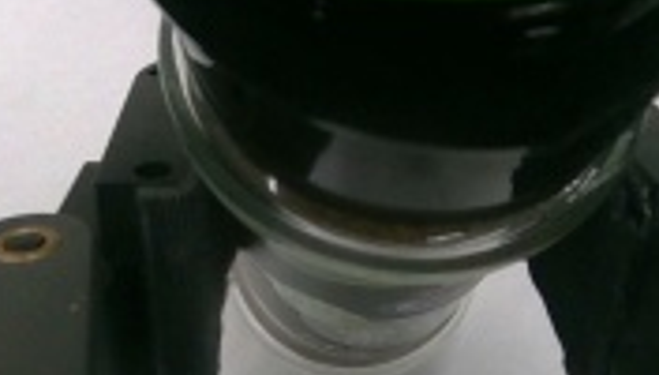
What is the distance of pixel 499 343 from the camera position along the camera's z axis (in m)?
0.150

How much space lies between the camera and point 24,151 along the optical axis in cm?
15.8

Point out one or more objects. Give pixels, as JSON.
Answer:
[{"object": "glass jar", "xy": [380, 245]}]

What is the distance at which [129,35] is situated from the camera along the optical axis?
0.555 feet

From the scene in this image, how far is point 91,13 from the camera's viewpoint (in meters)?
0.171
